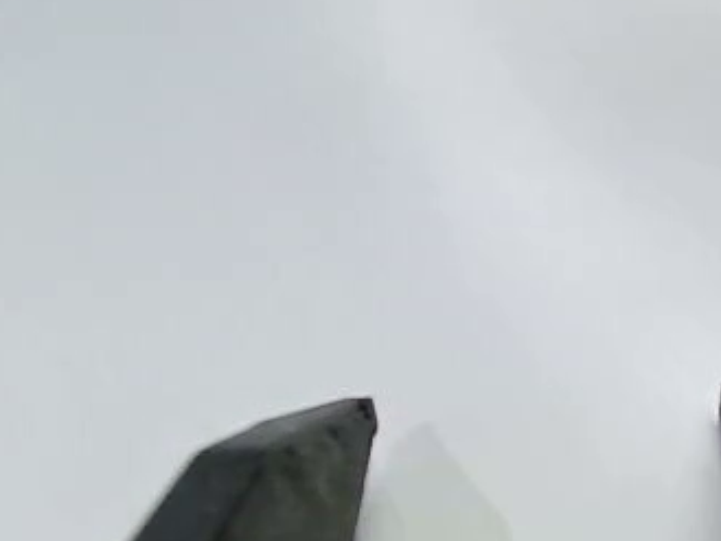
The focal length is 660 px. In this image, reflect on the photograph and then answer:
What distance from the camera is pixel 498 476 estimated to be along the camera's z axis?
3.82 inches

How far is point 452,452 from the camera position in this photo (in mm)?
102

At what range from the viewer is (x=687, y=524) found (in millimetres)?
82

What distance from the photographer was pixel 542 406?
0.10 m

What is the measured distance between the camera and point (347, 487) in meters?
0.08

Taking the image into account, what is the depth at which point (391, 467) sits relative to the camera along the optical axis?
0.10 m

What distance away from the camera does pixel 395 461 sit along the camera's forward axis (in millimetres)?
105

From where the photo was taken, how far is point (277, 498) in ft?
0.23
